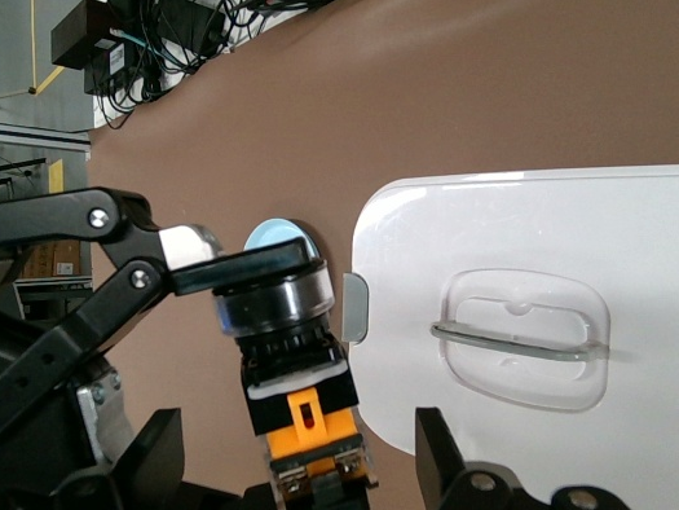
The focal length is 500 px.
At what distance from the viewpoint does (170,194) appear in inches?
39.69

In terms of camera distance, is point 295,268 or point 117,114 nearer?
point 295,268

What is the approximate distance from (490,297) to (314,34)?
0.512 metres

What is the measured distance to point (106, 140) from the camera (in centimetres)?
121.9

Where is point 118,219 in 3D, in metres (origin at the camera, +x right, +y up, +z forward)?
(-0.060, 0.010, 0.133)

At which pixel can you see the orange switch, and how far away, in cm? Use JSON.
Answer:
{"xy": [295, 377], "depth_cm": 13.9}

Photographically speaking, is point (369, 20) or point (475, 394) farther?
point (369, 20)

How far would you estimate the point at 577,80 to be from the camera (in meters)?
0.474

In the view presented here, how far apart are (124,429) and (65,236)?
6.5 centimetres

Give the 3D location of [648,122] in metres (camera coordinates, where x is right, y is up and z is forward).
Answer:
(0.270, 0.116, 0.436)

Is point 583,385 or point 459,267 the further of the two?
point 459,267

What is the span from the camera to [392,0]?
621 millimetres

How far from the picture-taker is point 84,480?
4.37 inches

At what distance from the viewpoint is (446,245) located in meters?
0.397

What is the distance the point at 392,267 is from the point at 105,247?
0.314 metres

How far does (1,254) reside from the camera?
0.463ft

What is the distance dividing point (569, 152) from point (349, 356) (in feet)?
0.942

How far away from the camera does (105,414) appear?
14.7 centimetres
